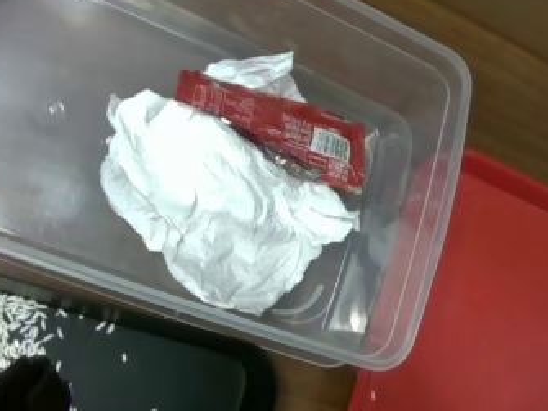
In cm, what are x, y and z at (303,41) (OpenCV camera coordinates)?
(2.0, -10.4, 33.5)

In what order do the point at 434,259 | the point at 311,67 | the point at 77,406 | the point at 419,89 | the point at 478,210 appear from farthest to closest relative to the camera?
1. the point at 478,210
2. the point at 311,67
3. the point at 419,89
4. the point at 77,406
5. the point at 434,259

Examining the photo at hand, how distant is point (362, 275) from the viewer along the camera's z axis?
1.164 feet

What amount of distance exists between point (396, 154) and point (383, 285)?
0.099 m

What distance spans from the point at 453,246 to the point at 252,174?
164 millimetres

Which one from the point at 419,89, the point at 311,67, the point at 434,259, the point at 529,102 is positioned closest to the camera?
the point at 434,259

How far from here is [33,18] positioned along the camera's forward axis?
0.339 meters

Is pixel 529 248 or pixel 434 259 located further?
pixel 529 248

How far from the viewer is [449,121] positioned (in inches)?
11.65

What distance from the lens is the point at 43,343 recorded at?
0.306m

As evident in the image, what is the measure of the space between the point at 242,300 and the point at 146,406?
0.265ft

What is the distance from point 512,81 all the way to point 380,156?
0.517 ft

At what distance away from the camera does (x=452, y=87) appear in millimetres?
301

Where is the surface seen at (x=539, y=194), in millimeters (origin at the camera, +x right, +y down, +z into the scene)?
(211, -9, 404)

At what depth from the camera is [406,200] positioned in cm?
35.7

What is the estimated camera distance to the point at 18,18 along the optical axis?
33.7cm

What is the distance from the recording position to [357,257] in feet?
1.177

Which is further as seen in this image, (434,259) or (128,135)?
(128,135)

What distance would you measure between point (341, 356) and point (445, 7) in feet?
1.053

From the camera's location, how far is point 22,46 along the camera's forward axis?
33.4cm

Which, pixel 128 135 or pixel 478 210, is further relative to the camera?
pixel 478 210

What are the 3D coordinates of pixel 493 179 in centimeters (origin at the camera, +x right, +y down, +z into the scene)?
(17.2, -2.0, 40.0)

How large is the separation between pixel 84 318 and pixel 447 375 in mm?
240
